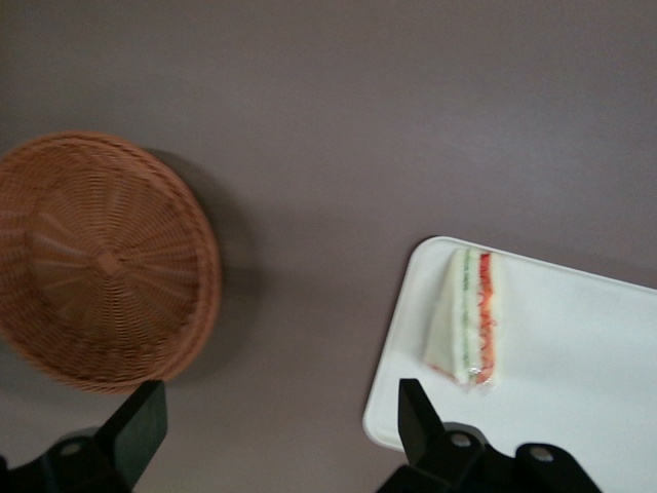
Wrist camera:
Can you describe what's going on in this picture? A round woven basket sits empty on a plain grey-brown surface, with a white tray off to the other side. A wrapped-looking wedge sandwich with green and reddish filling lies on the tray. Two dark gripper fingers reach in from the bottom edge.
How much distance lies between the tray at (574, 359) and pixel (330, 212), point to point? About 32.3 cm, straight-line.
Tell me the distance between the camera and pixel (169, 302). Around 47.6 cm.
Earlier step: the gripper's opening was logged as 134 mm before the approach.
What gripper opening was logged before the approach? 134 mm
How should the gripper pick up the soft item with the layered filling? Gently, with a light squeeze
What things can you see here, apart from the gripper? Wicker basket, sandwich, white tray
